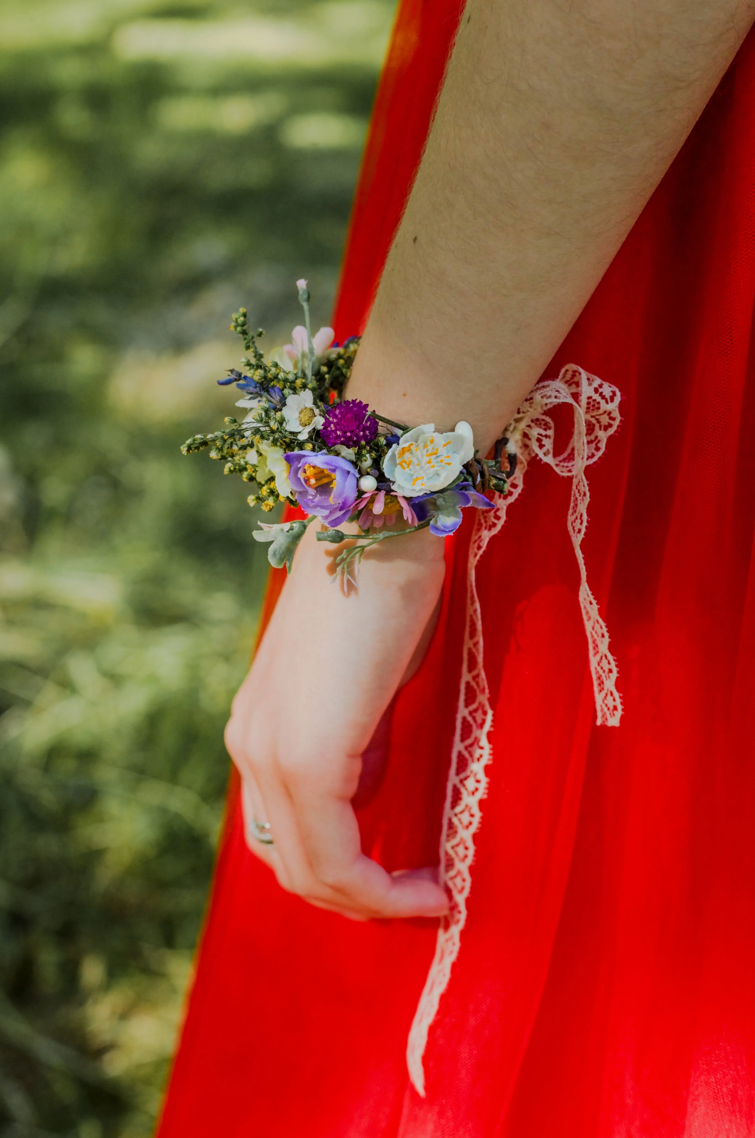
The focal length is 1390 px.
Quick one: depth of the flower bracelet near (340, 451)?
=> about 45.6 centimetres
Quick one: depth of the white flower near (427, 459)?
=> about 44.1 centimetres
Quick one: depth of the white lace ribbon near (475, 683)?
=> about 50.0 centimetres
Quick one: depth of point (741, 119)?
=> about 43.1 centimetres
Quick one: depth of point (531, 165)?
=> about 40.3 centimetres
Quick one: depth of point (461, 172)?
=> about 41.6 centimetres
